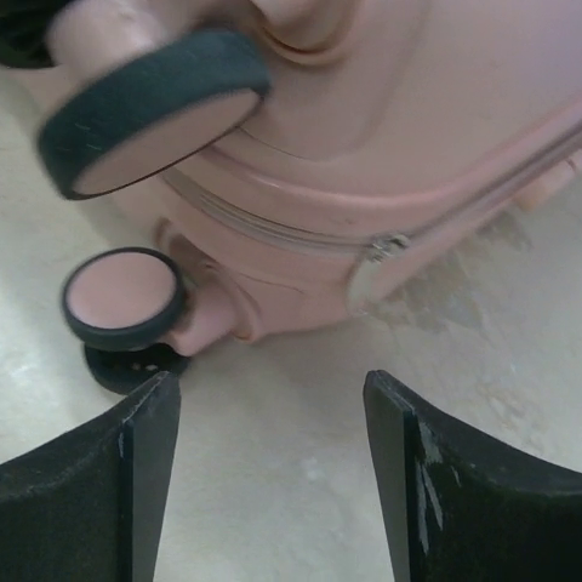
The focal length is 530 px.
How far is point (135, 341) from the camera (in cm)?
22.7
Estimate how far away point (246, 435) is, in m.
0.265
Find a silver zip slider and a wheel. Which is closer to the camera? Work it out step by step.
Silver zip slider: at (388, 245), depth ≈ 19.2 cm
Wheel: at (173, 100), depth ≈ 9.9 cm
Comparison: 9.9 < 19.2
Closer to the camera: wheel
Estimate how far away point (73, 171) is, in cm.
10.5
